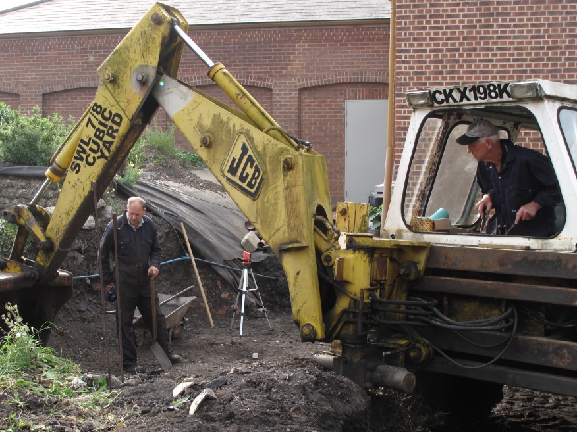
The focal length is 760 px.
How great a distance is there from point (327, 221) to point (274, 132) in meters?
0.72

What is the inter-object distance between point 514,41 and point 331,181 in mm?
7451

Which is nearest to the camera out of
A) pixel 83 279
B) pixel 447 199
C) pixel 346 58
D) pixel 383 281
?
pixel 383 281

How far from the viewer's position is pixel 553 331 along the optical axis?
169 inches

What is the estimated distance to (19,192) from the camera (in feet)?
34.2

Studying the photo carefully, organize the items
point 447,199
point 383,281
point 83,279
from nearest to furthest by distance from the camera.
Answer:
1. point 383,281
2. point 447,199
3. point 83,279

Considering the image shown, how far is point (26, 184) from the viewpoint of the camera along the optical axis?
10.6 meters

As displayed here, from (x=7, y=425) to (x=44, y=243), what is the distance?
1990 mm

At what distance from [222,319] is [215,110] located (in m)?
5.70

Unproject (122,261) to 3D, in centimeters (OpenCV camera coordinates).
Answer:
(-172, 47, 781)

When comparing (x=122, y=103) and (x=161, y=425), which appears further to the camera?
(x=122, y=103)

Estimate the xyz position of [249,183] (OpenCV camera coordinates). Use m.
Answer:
(-0.26, -0.22, 5.06)

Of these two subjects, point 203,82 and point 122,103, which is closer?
point 122,103

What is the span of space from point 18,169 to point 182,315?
3.48 meters

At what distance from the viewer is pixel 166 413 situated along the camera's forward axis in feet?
16.3

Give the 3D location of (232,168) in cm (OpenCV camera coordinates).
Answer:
(-38, -33, 516)

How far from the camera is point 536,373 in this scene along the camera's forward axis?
4.21 metres

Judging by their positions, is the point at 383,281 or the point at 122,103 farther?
the point at 122,103

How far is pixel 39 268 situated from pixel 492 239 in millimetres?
3963

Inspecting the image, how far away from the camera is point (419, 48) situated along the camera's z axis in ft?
40.7

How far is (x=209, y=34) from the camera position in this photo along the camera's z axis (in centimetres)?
1945

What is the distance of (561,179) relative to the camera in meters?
4.21

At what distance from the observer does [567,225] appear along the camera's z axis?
418cm
